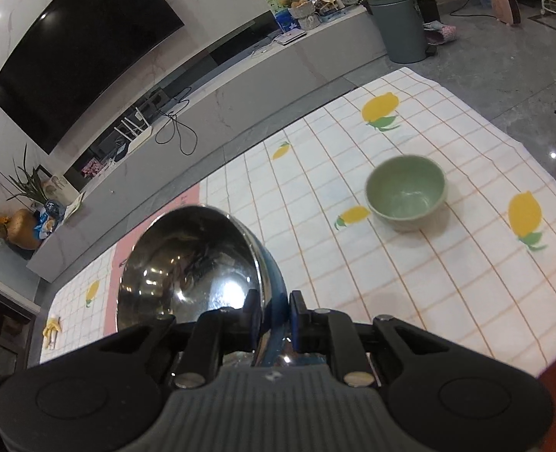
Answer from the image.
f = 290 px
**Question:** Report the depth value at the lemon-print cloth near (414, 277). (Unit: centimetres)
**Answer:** From the lens, the lemon-print cloth near (414, 277) is about 28.0 centimetres away.

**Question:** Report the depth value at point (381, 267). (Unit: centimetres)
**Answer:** From the lens, point (381, 267) is about 30.7 centimetres away.

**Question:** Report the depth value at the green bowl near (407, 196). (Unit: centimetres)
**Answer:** From the lens, the green bowl near (407, 196) is about 32.8 centimetres away.

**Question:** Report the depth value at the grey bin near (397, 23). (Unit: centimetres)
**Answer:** From the lens, the grey bin near (397, 23) is about 103.0 centimetres away.

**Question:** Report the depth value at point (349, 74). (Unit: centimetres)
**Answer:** From the lens, point (349, 74) is about 136.3 centimetres away.

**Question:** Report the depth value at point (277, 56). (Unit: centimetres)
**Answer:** From the lens, point (277, 56) is about 125.8 centimetres away.

